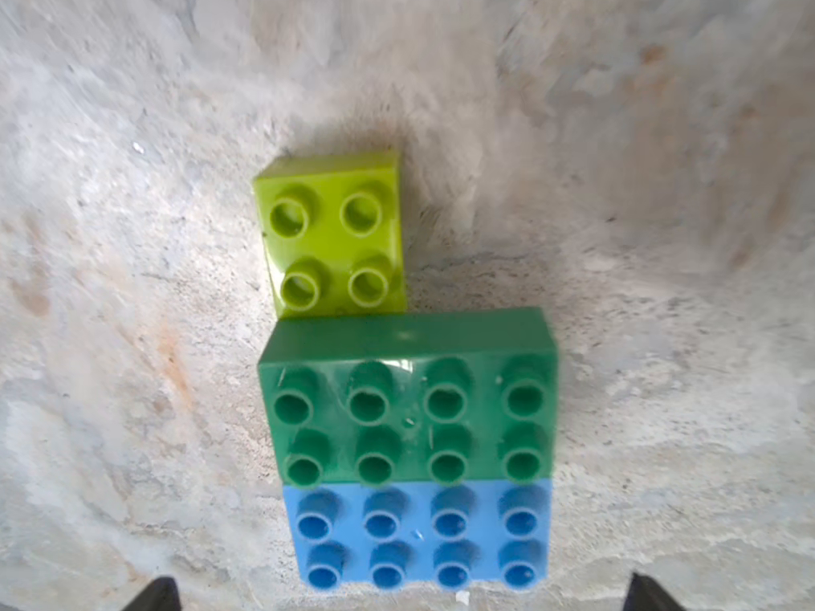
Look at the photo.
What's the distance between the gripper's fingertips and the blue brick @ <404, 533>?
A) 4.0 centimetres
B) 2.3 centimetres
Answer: A) 4.0 centimetres
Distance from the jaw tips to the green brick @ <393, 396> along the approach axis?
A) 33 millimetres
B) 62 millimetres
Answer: A) 33 millimetres
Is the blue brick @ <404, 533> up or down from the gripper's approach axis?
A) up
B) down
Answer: B) down
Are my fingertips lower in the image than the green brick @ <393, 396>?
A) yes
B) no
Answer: A) yes
